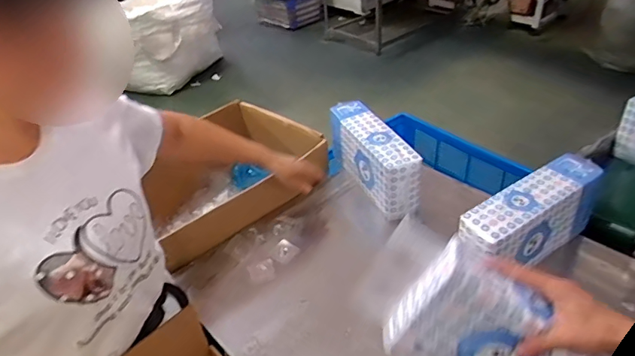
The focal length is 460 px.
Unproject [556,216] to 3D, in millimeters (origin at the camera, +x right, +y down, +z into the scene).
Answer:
(505, 82, 976)

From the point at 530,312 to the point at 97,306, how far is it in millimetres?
569

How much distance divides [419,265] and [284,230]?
0.585 metres

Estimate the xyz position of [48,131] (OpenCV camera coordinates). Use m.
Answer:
(-0.361, -0.062, 0.619)

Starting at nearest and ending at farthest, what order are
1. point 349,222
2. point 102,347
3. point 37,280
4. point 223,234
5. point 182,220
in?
1. point 37,280
2. point 102,347
3. point 223,234
4. point 349,222
5. point 182,220

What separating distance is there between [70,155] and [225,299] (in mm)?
501

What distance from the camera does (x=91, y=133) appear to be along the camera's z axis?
67.3 centimetres

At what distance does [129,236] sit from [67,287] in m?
0.120

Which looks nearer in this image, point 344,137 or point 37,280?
point 37,280

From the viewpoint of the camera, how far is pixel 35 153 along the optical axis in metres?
0.603

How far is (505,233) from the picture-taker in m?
0.884

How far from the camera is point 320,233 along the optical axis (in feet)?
4.142

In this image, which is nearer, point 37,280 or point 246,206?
point 37,280

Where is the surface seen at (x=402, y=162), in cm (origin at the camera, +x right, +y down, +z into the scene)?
(20.4, -3.7, 110.1)

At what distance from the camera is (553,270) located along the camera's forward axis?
43.36 inches

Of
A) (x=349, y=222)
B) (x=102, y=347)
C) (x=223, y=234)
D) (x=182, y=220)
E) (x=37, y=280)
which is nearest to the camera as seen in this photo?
(x=37, y=280)

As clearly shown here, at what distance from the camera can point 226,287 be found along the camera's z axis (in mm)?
1042

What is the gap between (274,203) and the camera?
1.147 meters

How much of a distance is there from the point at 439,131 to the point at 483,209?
1.482 m

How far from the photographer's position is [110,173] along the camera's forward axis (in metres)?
0.689

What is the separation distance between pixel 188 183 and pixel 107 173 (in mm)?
871

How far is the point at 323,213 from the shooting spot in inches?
49.79

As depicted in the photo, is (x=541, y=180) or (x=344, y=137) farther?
(x=344, y=137)
